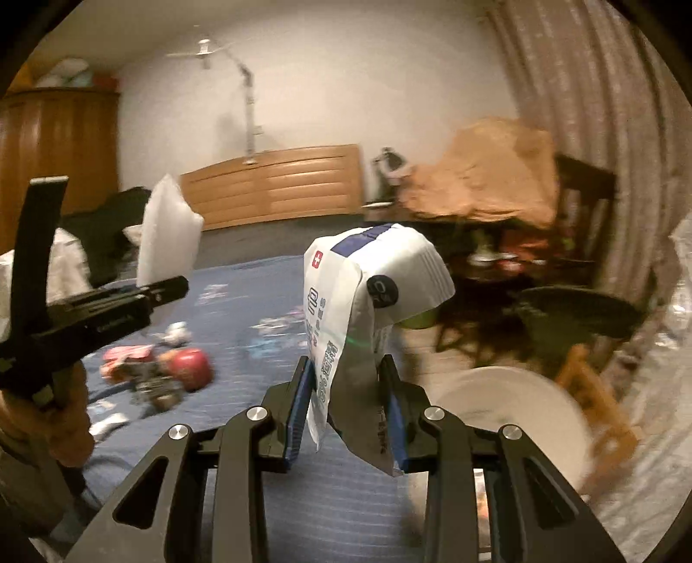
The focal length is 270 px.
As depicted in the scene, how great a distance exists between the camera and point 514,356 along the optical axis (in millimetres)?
1168

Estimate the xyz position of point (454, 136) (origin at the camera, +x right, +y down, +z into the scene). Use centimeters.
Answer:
(86.4, -125.9, 170.4)

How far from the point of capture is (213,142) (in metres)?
1.761

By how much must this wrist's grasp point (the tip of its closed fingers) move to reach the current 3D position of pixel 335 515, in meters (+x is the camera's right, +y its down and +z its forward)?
(-0.011, 0.199, 0.083)

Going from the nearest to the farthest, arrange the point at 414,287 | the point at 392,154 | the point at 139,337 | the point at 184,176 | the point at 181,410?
the point at 414,287
the point at 181,410
the point at 139,337
the point at 392,154
the point at 184,176

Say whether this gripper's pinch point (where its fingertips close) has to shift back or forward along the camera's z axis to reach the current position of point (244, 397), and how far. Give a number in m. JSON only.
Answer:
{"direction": "forward", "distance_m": 0.250}

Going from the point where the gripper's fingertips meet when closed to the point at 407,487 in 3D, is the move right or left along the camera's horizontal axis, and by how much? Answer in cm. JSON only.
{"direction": "right", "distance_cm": 7.0}

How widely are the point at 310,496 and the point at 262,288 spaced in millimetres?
658

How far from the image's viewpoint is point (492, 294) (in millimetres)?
1205

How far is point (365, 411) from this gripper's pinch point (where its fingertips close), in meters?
0.029

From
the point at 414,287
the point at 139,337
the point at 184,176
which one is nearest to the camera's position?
the point at 414,287

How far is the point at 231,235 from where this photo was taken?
1.677m

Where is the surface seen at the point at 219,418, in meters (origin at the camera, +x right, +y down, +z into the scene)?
(-0.189, 0.185, 0.336)

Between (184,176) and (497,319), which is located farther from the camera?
(184,176)

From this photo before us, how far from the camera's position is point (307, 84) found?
1583 millimetres

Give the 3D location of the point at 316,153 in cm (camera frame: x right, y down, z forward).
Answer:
(-21.5, -106.6, 180.1)

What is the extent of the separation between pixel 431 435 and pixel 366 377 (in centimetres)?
3.5

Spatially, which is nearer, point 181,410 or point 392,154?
point 181,410

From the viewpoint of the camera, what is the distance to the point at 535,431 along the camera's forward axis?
12.78 inches

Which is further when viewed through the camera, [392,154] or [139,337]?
[392,154]

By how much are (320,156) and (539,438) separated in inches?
80.19

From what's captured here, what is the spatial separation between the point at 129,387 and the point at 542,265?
4.922 feet

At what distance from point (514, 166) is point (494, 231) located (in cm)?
40.1

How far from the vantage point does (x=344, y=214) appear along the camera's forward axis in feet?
6.368

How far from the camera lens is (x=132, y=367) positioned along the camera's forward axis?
0.365m

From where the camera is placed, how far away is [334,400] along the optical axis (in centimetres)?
10.2

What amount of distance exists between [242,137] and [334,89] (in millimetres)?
824
